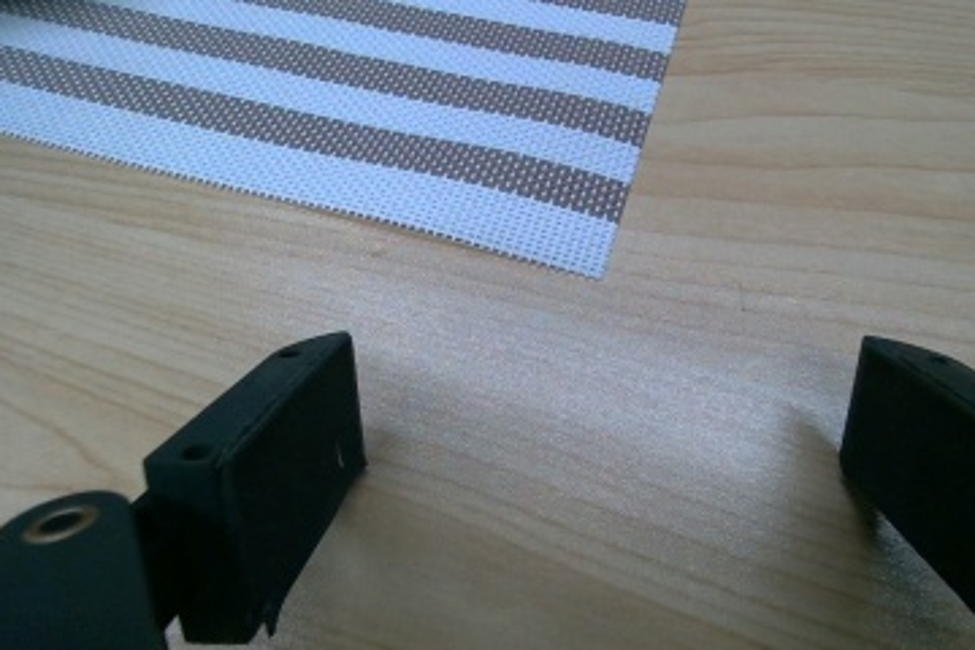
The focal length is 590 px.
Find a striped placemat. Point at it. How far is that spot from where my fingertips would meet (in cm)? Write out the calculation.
Where the fingertips would meet: at (595, 359), depth ≈ 11.2 cm
Striped placemat: at (437, 115), depth ≈ 13.9 cm
Forward = object depth - fingertip depth = 13.9 - 11.2 = 2.7 cm
Right of the fingertips ≈ -3.5 cm
Down from the fingertips ≈ -5.6 cm
Distance = √(forward² + right² + down²) = √(2.7² + (-3.5)² + (-5.6)²) = 7.1 cm
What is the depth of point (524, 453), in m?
0.10
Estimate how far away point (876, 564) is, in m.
0.09
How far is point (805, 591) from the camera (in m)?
0.09
